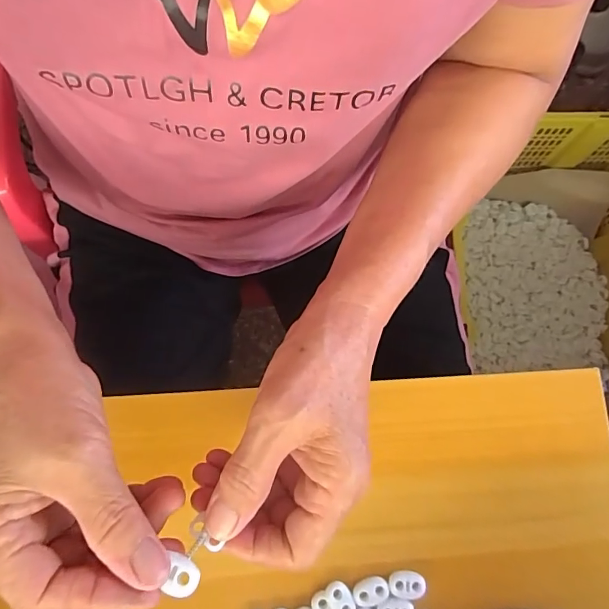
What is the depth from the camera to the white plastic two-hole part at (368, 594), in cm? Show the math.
Edges: (352, 592), (389, 592)
Actual size across the line of sight ≈ 2.3 cm
Size in the image = 389 - 352 = 37 px
Focal length ≈ 450 px
Depth = focal length * actual size / size in the image = 450 * 2.3 / 37 = 28.0 cm
